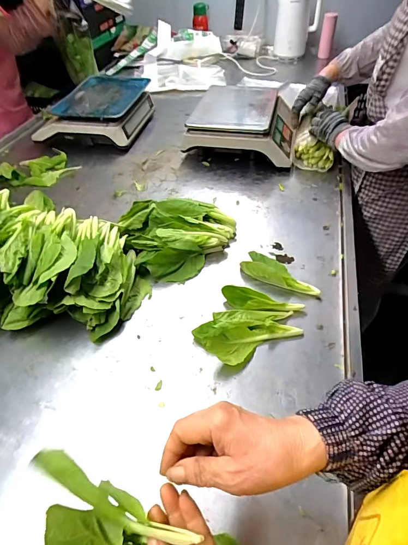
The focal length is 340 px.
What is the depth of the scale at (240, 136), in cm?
105.5
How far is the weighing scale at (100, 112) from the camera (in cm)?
121.0
